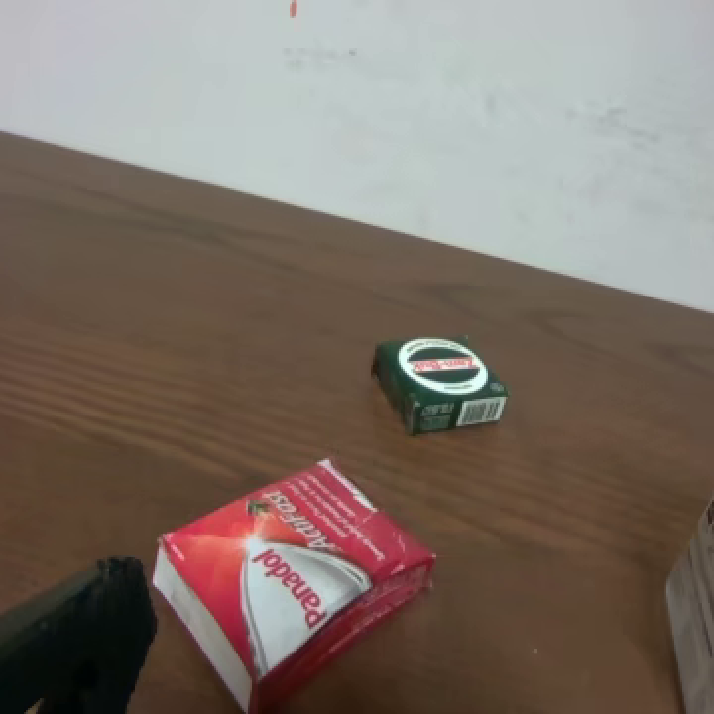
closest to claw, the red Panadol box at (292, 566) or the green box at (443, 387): red Panadol box
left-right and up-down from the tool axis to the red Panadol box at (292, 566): 5.5 cm to the left and 10.4 cm down
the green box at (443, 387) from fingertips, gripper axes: 0.2 cm to the right, 10.8 cm down and 25.9 cm forward
